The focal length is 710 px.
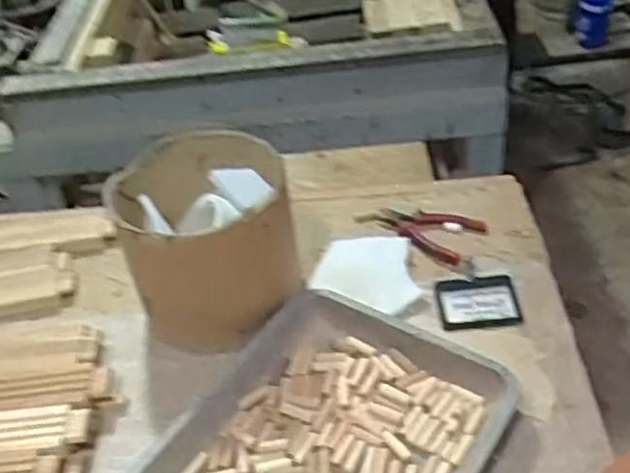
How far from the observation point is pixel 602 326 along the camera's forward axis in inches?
71.16

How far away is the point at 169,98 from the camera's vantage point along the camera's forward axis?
133.6 cm

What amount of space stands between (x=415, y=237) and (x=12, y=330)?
1.803 feet

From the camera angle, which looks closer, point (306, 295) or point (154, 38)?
point (306, 295)

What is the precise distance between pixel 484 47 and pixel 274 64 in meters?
0.383

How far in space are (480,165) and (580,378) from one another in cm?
78.4

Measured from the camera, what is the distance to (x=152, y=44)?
2.070 m

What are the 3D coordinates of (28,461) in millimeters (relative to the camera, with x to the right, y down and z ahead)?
(-296, 233, 729)

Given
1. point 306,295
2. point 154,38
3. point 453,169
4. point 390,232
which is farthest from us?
point 154,38

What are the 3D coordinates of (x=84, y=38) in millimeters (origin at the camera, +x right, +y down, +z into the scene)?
(-480, -411, 1484)

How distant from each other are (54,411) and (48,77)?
0.755m

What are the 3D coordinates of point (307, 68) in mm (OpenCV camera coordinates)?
(-14, -309, 1316)

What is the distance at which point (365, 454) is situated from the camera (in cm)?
74.3

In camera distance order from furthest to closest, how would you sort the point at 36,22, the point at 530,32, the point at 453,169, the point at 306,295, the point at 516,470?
the point at 530,32
the point at 36,22
the point at 453,169
the point at 306,295
the point at 516,470

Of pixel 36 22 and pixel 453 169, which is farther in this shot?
pixel 36 22

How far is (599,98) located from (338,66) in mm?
1581

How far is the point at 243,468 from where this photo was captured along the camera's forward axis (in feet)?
2.431

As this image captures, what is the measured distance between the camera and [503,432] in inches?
28.59

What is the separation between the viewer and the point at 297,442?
75.8cm

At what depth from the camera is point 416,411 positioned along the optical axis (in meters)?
0.777

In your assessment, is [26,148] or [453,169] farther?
[453,169]

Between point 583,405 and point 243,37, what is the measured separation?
0.911 metres

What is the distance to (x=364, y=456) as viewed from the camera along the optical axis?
74.2 cm
